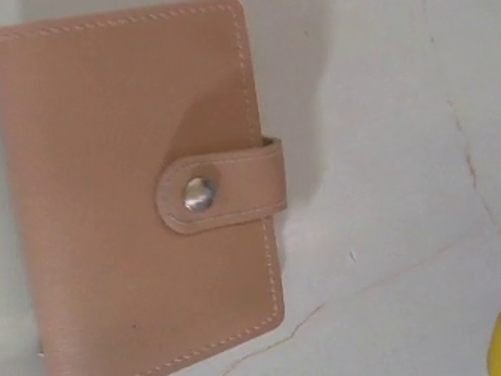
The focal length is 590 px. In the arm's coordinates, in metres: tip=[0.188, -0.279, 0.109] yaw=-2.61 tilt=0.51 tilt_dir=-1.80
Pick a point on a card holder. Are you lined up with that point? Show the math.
Card holder: at (136, 197)
Where the gripper would land: (127, 229)
Error right in the picture ≈ 0.002 m
Error up in the picture ≈ 0.009 m
Picture right, in the arm's axes = (cos(yaw), sin(yaw)) = (cos(-2.61), sin(-2.61)) = (-0.862, -0.507)
Picture up, in the arm's axes = (-sin(yaw), cos(yaw)) = (0.507, -0.862)
Move = error right × picture right + error up × picture up = 0.002 × (-0.862, -0.507) + 0.009 × (0.507, -0.862) = (0.003, -0.009) m
New position = tip + move = (0.188, -0.279) + (0.003, -0.009) = (0.191, -0.288) m
Distance to move = √(0.003² + (-0.009)²) = 0.009 m
Lined up (within 0.02 m)? 0.009 < 0.02, so yes
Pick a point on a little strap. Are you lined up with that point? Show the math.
Little strap: at (221, 187)
Where the gripper would land: (127, 229)
Error right in the picture ≈ 0.026 m
Error up in the picture ≈ 0.010 m
Picture right, in the arm's axes = (cos(yaw), sin(yaw)) = (cos(-2.61), sin(-2.61)) = (-0.862, -0.507)
Picture up, in the arm's axes = (-sin(yaw), cos(yaw)) = (0.507, -0.862)
Move = error right × picture right + error up × picture up = 0.026 × (-0.862, -0.507) + 0.010 × (0.507, -0.862) = (-0.017, -0.022) m
New position = tip + move = (0.188, -0.279) + (-0.017, -0.022) = (0.171, -0.301) m
Distance to move = √((-0.017)² + (-0.022)²) = 0.028 m
Lined up (within 0.02 m)? 0.028 ≥ 0.02, so no
